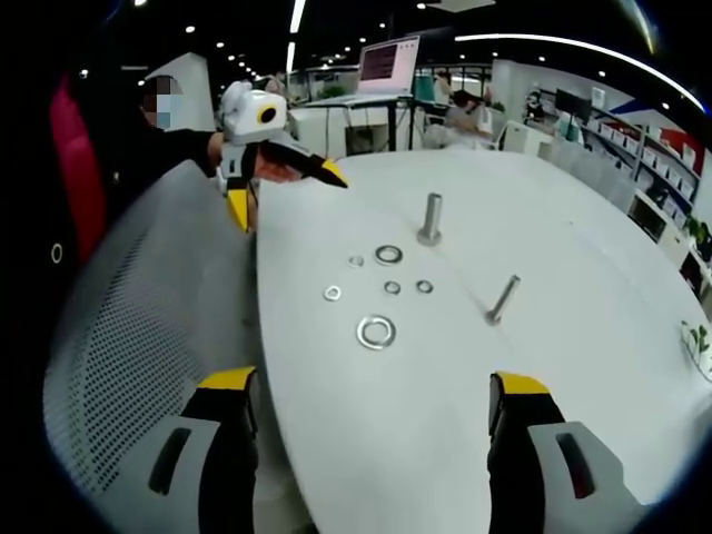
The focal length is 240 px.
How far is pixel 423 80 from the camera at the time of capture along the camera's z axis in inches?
51.30

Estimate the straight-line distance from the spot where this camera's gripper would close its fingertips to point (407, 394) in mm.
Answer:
64

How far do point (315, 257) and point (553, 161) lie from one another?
13.483 feet

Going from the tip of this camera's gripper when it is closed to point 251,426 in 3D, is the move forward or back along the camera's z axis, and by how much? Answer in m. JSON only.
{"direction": "back", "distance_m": 0.048}

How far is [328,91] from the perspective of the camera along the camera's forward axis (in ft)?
9.358

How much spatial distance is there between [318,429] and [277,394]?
4.7 cm

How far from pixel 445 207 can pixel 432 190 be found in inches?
2.76

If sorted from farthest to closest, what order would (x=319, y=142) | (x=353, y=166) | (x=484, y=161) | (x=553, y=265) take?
1. (x=319, y=142)
2. (x=484, y=161)
3. (x=353, y=166)
4. (x=553, y=265)

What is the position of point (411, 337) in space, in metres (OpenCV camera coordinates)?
(0.043, 0.060, 0.208)

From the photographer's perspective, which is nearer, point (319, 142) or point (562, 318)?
point (562, 318)

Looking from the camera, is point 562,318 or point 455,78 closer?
point 562,318

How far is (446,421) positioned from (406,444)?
0.118 feet

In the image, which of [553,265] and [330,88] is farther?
[330,88]

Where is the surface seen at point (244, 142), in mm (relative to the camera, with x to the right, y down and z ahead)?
(-149, -161, 235)

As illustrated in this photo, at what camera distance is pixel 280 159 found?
0.290 m

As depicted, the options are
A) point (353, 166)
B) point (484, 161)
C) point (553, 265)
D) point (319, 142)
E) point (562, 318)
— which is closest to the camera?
point (562, 318)

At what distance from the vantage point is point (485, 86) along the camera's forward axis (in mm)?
2608

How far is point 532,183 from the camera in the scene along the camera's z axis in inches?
20.29

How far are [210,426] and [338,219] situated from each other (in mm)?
331

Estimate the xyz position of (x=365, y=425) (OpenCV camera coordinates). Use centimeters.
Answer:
(0.1, 11.6, 15.2)

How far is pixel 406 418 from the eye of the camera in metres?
0.154

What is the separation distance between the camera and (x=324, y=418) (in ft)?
0.511

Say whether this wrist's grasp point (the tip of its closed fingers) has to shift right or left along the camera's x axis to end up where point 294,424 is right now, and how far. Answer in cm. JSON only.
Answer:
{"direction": "left", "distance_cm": 5.8}

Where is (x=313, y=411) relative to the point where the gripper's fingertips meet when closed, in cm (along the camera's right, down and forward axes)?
(-4.4, 4.7, 3.5)

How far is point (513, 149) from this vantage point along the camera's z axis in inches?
97.04

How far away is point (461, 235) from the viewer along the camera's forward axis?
0.322 m

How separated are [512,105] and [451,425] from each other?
176.98 inches
